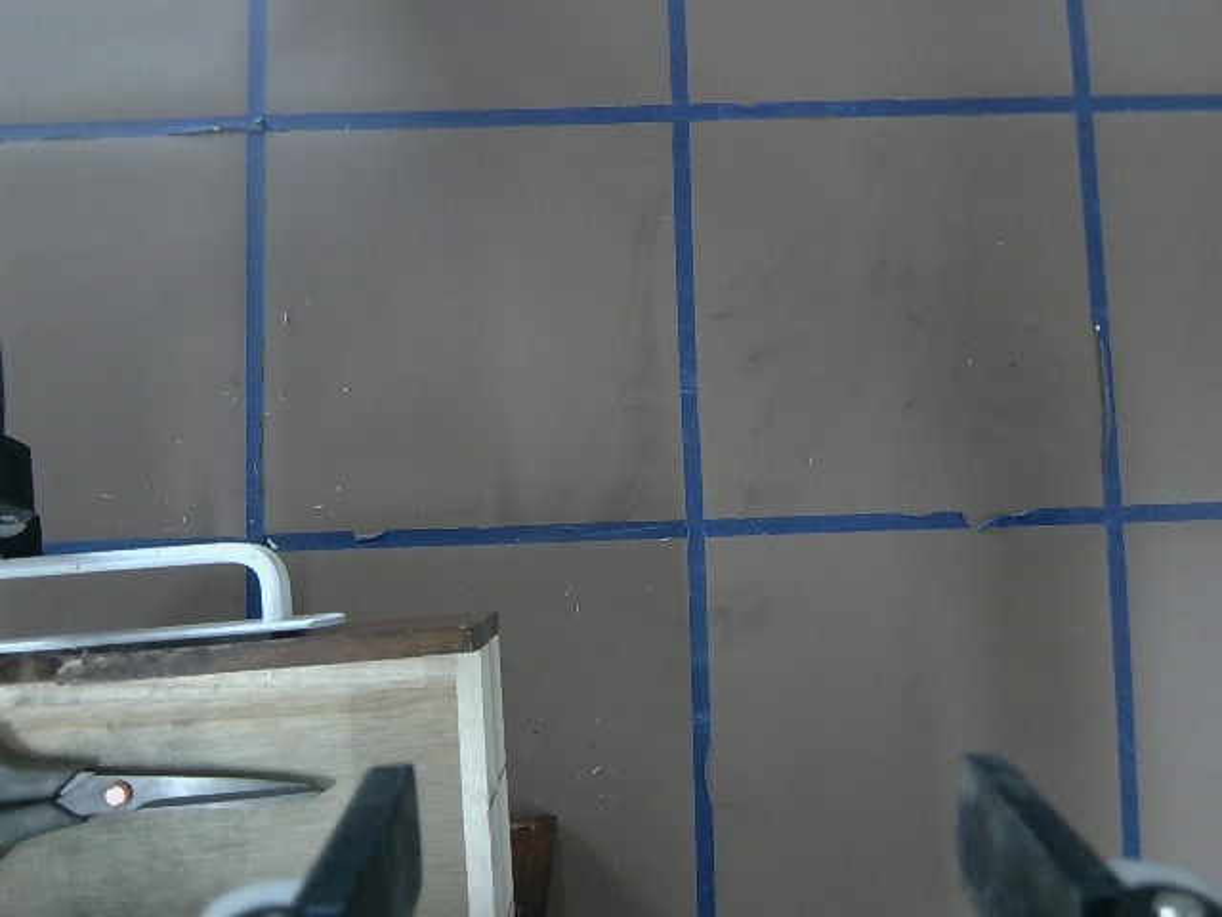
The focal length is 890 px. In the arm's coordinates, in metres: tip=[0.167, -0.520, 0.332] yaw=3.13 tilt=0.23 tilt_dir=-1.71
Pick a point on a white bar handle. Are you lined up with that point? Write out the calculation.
White bar handle: at (256, 558)
Spot straight below the gripper: (625, 640)
Error right in the image ≈ -0.192 m
Error up in the image ≈ 0.048 m
Image right, in the arm's axes = (cos(yaw), sin(yaw)) = (cos(3.13), sin(3.13)) = (-1.000, 0.012)
Image up, in the arm's axes = (-sin(yaw), cos(yaw)) = (-0.012, -1.000)
Move = error right × image right + error up × image up = -0.192 × (-1.000, 0.012) + 0.048 × (-0.012, -1.000) = (0.191, -0.050) m
New position = tip + move = (0.167, -0.520) + (0.191, -0.050) = (0.358, -0.570) m
Length of the move = √(0.191² + (-0.050)²) = 0.197 m
Lined up (within 0.02 m)? 0.197 ≥ 0.02, so no
